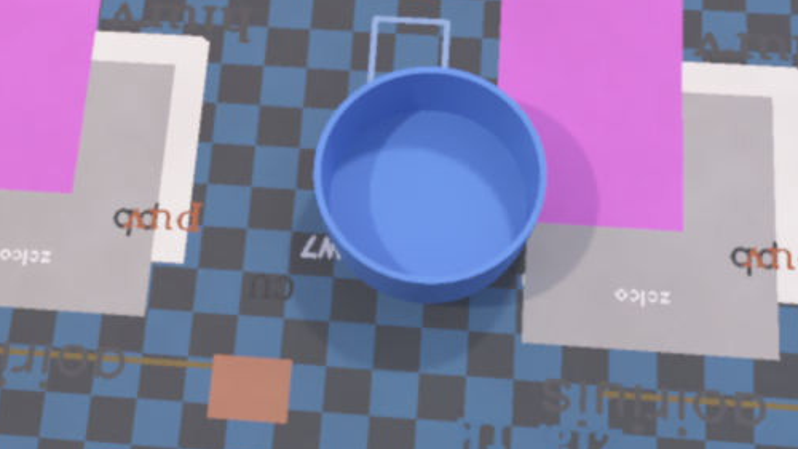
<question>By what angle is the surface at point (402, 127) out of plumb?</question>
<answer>around 90 deg</answer>
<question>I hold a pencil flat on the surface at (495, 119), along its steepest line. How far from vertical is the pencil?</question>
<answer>around 5 deg</answer>
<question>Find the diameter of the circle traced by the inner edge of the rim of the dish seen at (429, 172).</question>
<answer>around 75 mm</answer>
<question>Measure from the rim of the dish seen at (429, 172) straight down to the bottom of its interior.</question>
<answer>around 29 mm</answer>
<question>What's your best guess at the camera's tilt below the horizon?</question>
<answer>around 71 deg</answer>
